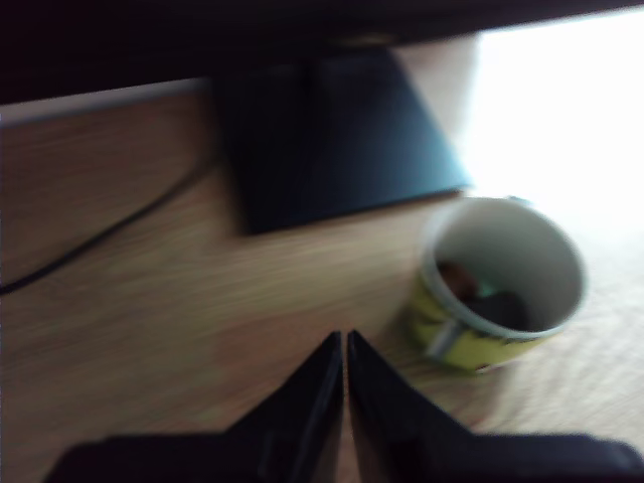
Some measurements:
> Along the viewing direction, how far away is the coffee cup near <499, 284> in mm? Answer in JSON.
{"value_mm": 316}
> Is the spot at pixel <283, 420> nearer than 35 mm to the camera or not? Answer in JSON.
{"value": false}
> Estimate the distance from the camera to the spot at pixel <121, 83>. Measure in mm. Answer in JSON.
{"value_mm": 277}
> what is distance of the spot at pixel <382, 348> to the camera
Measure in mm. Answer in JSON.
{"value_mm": 301}
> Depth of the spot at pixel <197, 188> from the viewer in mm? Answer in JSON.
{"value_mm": 390}
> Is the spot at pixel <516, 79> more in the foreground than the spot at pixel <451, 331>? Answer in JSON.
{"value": false}
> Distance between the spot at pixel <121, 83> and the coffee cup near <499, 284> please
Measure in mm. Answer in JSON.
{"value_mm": 276}
